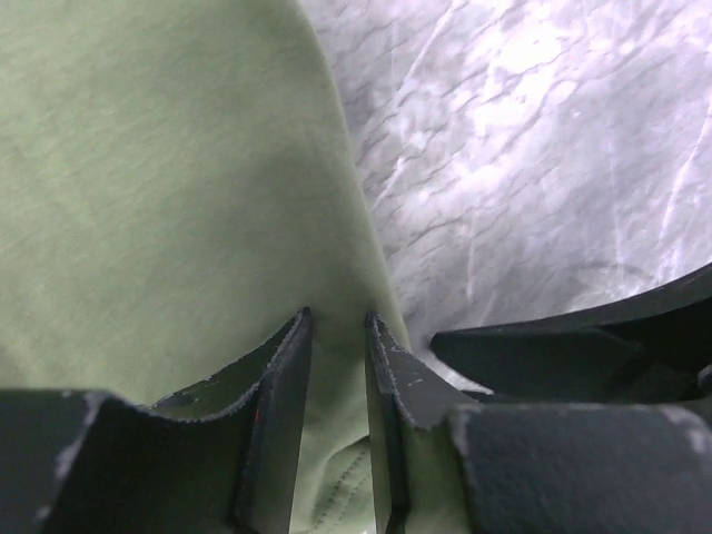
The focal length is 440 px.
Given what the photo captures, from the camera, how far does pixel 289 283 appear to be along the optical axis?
0.139m

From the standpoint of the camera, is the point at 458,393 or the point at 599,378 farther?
the point at 599,378

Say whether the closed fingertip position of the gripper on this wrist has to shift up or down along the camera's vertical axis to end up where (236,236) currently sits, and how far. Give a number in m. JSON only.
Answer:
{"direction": "up", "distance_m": 0.027}

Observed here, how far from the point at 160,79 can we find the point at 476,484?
0.373 ft

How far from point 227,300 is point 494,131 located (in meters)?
0.116

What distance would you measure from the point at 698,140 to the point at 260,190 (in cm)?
23.8

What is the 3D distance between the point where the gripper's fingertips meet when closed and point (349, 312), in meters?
0.006

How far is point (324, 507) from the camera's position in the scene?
17.6 centimetres

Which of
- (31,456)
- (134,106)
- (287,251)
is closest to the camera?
(31,456)

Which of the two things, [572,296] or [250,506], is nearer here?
[250,506]

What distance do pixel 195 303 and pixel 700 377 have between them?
0.157m

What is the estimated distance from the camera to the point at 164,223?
118mm

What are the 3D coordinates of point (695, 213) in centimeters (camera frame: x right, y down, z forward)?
(20.0, -3.3, 25.2)

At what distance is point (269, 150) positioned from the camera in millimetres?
124

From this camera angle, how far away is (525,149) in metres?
0.175

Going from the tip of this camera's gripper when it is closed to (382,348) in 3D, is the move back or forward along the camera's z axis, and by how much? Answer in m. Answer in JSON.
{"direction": "back", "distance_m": 0.042}

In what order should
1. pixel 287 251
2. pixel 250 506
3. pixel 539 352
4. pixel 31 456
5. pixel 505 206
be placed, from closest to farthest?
pixel 31 456 < pixel 250 506 < pixel 287 251 < pixel 539 352 < pixel 505 206

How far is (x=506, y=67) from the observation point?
15.8cm

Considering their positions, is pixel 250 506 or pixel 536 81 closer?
pixel 250 506

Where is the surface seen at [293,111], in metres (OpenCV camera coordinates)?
(-0.017, -0.045, 0.123)

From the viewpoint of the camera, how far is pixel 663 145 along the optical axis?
0.711ft

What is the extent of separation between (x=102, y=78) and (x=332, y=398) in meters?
0.120

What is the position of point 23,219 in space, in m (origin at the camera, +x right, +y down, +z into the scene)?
(-0.080, -0.012, 0.104)

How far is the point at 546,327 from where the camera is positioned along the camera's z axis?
15.5 cm

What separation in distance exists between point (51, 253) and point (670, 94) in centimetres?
26.0

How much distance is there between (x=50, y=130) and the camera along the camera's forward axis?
3.97 inches

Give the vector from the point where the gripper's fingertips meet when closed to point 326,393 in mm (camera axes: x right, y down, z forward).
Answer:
(-4, 27, 8)
